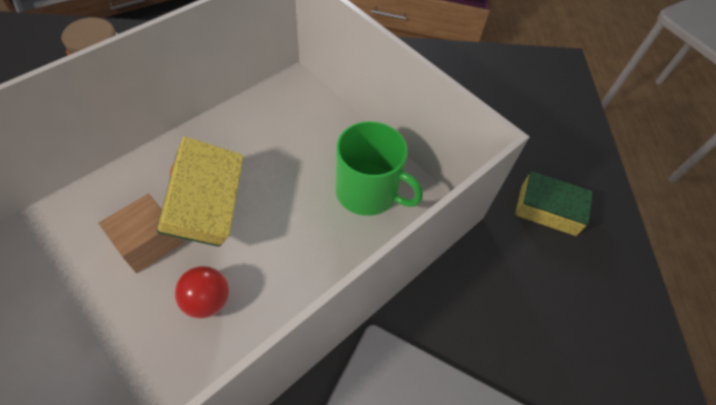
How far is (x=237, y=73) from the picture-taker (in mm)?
696

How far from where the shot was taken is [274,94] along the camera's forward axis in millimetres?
730

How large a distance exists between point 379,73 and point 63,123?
390 mm

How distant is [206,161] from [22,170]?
22.5 centimetres

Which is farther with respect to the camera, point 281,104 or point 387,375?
point 281,104

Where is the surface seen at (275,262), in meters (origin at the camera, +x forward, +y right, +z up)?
(0.580, -0.101, -0.075)

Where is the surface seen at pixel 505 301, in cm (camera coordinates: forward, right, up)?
(57.4, 18.1, -12.1)

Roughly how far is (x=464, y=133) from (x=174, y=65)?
38.1 cm

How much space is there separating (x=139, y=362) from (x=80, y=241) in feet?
0.586

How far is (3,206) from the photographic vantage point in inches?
22.72

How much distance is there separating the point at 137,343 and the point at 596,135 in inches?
27.64

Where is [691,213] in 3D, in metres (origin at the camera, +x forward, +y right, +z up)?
(1.670, 1.194, -0.040)

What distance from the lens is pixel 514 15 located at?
2.223 m

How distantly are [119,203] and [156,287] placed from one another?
13.5cm

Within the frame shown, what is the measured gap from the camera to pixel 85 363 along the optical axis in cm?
50.4

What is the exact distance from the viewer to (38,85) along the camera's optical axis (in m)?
0.507

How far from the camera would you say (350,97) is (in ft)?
2.336

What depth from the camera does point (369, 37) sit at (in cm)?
59.5

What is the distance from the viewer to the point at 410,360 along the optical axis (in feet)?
1.698
